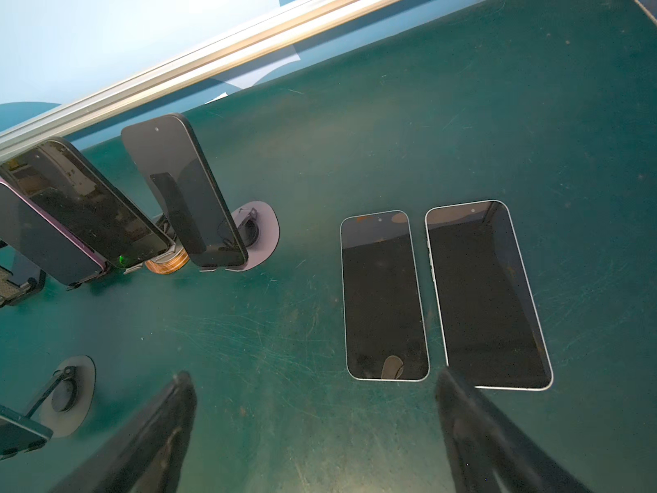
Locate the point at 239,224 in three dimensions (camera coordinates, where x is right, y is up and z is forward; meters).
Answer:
(-0.110, 0.027, 0.331)

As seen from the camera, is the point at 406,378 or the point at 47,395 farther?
the point at 47,395

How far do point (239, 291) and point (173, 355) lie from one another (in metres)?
0.102

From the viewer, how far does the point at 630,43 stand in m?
0.292

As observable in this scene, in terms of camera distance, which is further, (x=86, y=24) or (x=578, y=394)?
(x=86, y=24)

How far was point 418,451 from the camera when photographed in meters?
0.234

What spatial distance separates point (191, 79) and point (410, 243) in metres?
0.375

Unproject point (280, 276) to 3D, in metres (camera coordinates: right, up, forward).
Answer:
(-0.055, -0.030, 0.312)

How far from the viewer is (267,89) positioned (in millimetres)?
418

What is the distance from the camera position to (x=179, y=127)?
0.675 ft

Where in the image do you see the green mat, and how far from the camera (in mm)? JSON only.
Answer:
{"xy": [339, 127], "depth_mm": 356}

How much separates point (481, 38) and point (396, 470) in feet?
1.453

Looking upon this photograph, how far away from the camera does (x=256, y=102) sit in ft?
1.362

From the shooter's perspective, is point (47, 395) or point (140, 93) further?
point (140, 93)

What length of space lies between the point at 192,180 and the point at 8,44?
420 millimetres

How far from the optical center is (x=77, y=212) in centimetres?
26.9

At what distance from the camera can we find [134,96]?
0.400m

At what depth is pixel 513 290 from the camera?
250 millimetres
